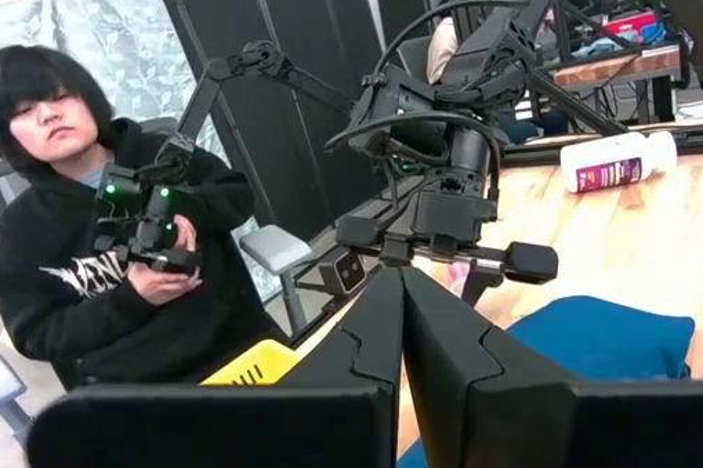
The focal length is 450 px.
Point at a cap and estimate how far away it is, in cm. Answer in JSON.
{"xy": [663, 145], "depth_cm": 57.7}
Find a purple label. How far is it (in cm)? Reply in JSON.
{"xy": [613, 173], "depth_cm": 59.2}
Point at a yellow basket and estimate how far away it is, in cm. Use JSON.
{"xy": [267, 359], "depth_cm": 37.5}
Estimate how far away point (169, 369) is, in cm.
84.6
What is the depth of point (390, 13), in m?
3.548
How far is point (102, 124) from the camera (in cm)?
89.9
